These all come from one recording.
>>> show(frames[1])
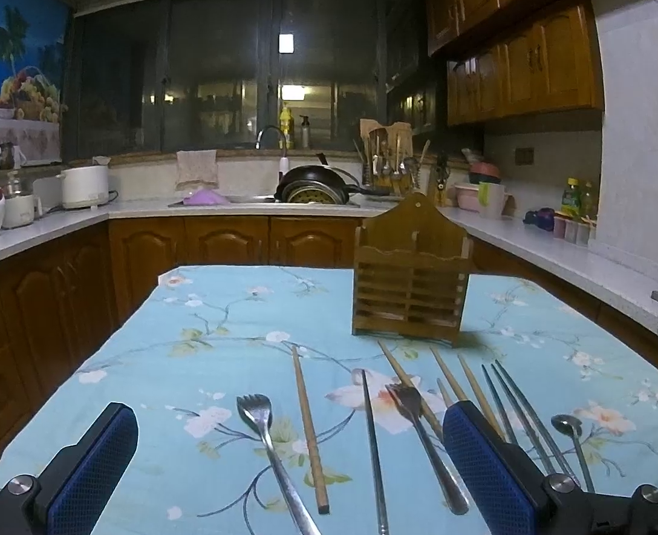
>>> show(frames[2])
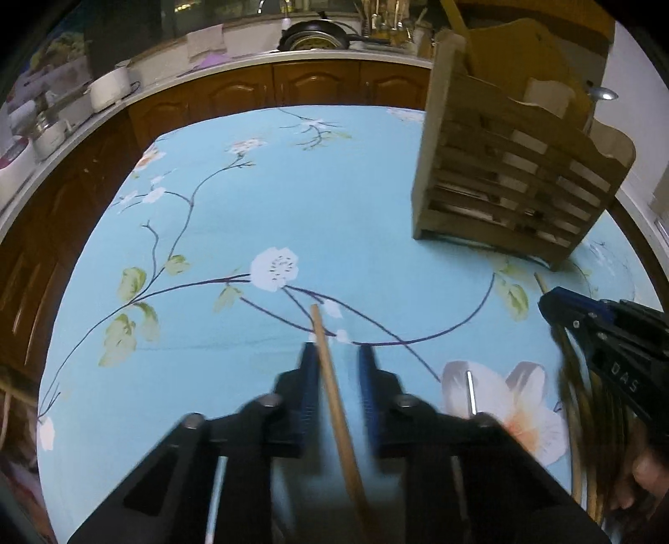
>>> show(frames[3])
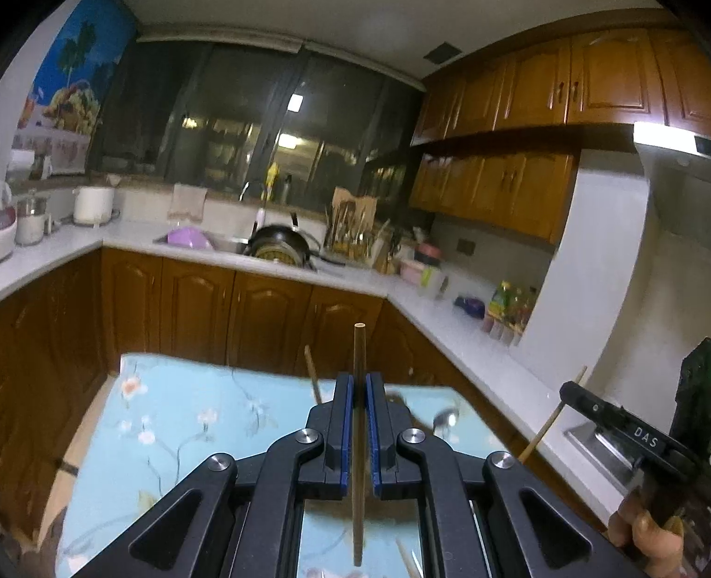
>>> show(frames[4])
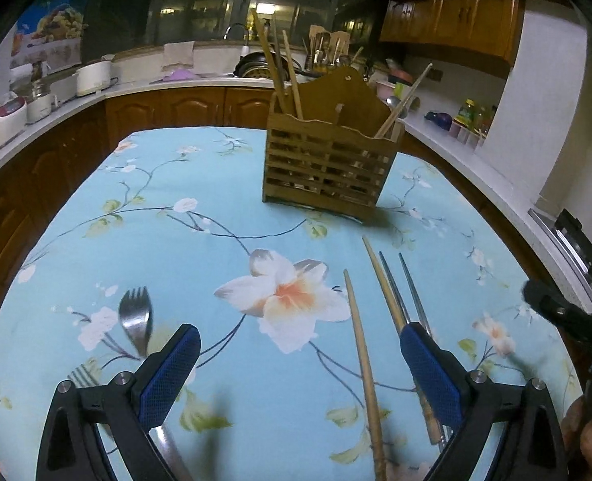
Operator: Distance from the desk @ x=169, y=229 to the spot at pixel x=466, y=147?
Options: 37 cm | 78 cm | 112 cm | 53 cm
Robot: 112 cm
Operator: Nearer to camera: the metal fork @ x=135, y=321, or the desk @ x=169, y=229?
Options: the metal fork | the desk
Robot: the metal fork
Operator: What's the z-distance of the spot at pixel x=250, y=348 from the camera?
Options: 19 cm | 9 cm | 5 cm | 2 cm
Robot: 19 cm
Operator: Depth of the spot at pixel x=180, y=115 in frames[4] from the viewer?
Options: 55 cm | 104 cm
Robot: 104 cm
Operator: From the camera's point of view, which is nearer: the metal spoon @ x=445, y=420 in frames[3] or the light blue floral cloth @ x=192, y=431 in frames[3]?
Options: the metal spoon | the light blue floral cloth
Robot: the light blue floral cloth
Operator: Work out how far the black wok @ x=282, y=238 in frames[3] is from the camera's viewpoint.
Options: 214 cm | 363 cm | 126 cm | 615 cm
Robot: 126 cm
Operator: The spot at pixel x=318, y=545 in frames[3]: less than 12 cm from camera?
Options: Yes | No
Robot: No
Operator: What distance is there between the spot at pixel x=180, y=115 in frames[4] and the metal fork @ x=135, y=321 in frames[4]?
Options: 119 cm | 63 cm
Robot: 119 cm
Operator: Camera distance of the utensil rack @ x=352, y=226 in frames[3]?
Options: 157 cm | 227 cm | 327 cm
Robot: 157 cm
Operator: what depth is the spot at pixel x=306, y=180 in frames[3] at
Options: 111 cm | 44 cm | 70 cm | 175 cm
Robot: 175 cm
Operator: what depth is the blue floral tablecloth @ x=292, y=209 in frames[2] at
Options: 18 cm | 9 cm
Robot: 18 cm
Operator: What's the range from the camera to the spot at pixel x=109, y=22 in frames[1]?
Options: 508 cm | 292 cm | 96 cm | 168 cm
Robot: 168 cm
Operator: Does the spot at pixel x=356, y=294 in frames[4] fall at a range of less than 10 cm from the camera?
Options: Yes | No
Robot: No
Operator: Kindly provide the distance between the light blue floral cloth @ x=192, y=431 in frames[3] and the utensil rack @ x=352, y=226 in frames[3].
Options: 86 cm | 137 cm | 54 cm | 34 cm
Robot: 137 cm
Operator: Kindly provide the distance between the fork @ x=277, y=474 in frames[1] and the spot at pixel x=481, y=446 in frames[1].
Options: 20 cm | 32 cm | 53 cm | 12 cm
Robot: 20 cm
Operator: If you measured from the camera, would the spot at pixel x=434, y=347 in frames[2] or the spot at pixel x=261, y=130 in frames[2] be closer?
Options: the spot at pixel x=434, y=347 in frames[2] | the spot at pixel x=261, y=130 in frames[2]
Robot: the spot at pixel x=434, y=347 in frames[2]
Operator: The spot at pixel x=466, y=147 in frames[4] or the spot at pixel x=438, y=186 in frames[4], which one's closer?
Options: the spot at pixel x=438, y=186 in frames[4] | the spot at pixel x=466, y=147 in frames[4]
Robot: the spot at pixel x=438, y=186 in frames[4]
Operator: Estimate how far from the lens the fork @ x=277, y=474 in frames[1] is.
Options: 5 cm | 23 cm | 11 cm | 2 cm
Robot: 23 cm
